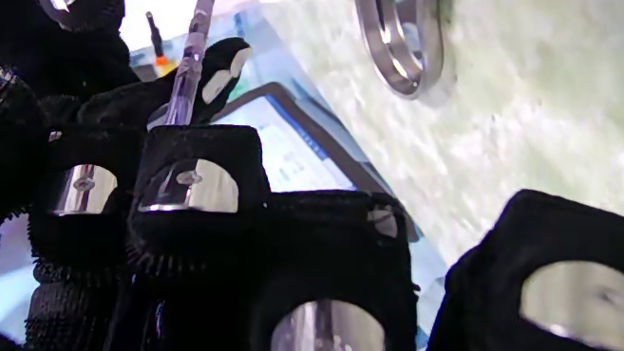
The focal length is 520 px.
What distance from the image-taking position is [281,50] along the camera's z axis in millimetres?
1104

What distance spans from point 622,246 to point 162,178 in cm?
5.9

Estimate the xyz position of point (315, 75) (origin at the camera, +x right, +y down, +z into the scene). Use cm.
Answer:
(0.2, -16.1, 84.4)

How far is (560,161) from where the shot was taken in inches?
14.99

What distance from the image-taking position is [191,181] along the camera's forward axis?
0.074 meters

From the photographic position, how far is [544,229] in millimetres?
74

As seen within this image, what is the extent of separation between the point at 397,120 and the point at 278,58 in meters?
0.530

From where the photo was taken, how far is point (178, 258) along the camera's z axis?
0.071 metres

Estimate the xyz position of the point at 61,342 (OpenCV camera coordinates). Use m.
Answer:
(-0.045, 0.030, 0.087)

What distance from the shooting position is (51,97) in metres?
0.171

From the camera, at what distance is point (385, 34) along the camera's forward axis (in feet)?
1.754

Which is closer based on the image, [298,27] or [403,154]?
[403,154]

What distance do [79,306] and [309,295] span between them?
51mm

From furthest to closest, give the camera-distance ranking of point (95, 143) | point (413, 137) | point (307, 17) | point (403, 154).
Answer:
point (307, 17), point (403, 154), point (413, 137), point (95, 143)

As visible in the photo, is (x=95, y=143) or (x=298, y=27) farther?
(x=298, y=27)

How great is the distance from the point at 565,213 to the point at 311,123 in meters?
0.862

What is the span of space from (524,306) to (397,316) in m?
0.014

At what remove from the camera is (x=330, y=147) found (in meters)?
0.886

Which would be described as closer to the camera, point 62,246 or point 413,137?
point 62,246

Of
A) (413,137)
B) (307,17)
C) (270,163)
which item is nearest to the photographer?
(413,137)

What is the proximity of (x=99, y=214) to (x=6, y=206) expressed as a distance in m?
0.019

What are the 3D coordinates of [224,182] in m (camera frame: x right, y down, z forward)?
(-0.013, 0.001, 0.076)

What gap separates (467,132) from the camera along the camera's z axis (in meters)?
0.478
